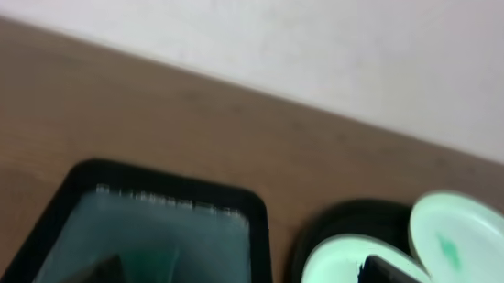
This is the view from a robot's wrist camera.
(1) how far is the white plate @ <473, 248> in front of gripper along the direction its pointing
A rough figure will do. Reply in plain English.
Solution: Only counting the approach direction, the white plate @ <473, 248> is forward of the fingertip plane by 0.23 m.
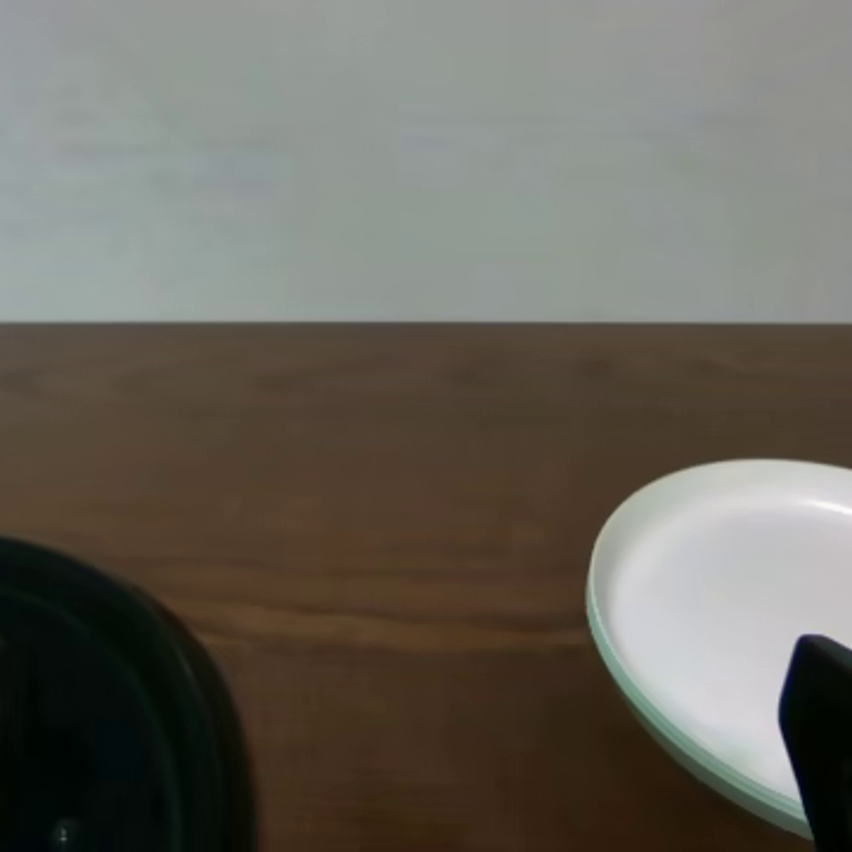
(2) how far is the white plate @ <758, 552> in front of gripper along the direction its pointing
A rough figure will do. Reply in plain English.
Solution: Only counting the approach direction, the white plate @ <758, 552> is forward of the fingertip plane by 0.23 m.
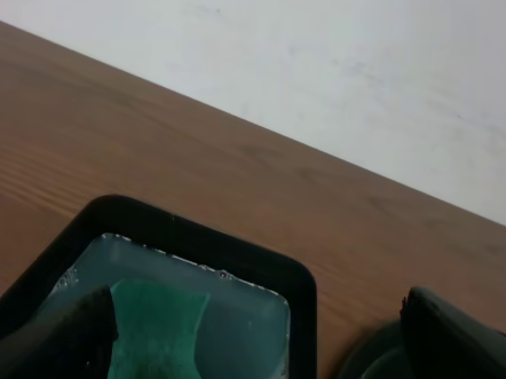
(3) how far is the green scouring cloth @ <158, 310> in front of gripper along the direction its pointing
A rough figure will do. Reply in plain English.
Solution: Only counting the approach direction, the green scouring cloth @ <158, 310> is forward of the fingertip plane by 0.12 m.
